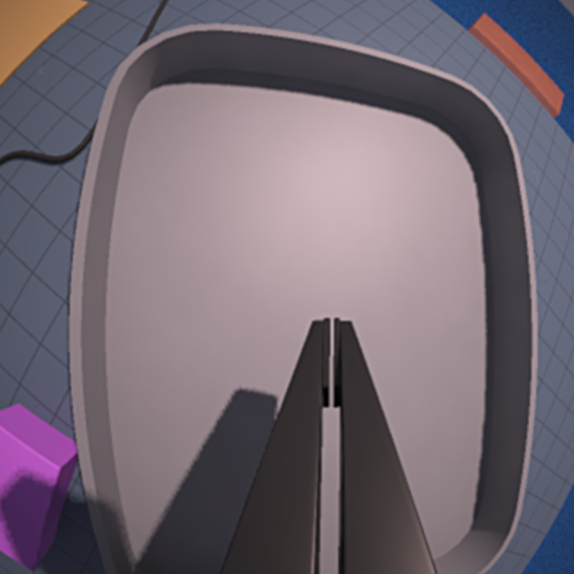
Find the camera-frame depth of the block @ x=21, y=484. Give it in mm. about 100 mm
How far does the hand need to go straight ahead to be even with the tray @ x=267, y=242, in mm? about 60 mm
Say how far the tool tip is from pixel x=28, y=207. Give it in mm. about 169 mm
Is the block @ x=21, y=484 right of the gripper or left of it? left
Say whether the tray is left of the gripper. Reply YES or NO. YES
